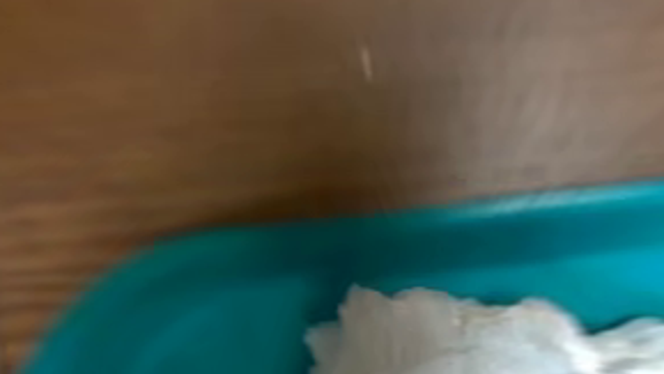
(1) i need the depth for the spot at (524,159)
In mm, please. Reply in plain English.
Solution: It's about 150 millimeters away.
(2) Please compute the straight-line distance between the spot at (366,219) and the spot at (598,294). In mm, please. Reply in plain English.
Solution: ~50 millimeters
(3) What is the Euclidean distance between the spot at (65,212) and the spot at (322,347) (mm)? Reply in plain English.
Solution: approx 59 millimeters
(4) Of the two, the spot at (479,320) and the spot at (299,88), which one is farther back? Reply in plain English.
Solution: The spot at (299,88), it's more distant.
(5) Report the depth value at the spot at (322,347). In mm, please. Reply in plain English.
Solution: Estimated at 141 millimeters.
